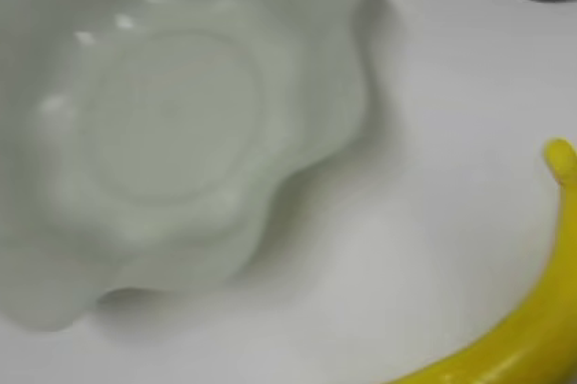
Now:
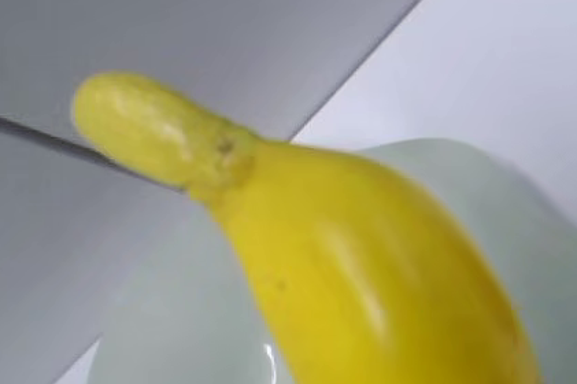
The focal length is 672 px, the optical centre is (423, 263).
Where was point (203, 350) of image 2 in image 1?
[6, 2]
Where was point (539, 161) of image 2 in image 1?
out of view
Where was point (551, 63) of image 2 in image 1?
out of view
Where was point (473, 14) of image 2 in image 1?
out of view
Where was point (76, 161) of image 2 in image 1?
out of view
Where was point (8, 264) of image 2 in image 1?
out of view
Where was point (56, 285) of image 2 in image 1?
out of view
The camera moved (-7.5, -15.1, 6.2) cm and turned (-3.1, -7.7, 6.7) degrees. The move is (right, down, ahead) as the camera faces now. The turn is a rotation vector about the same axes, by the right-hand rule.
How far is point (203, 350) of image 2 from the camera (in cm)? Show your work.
In image 1: (6, 2)
Lens distortion: small
With the camera's turn undone = (6, 2) rotated by (3.1, 7.7, -6.7) degrees = (88, 23)
Parallax in y = 23 - 350 = -327 px
Pixels from centre = 23 - 263 = -240 px
Depth = (focal length * move down - pixels from centre * move ahead) / parallax = (672 * (-15.1) - (-240) * 6.2) / (-327) = (-10147.2 - (-1488)) / (-327) = -8659.2 / (-327) = 26.5 cm
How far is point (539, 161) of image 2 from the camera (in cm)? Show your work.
In image 1: out of view, so can't triangulate
Depth ~ 27.1 cm
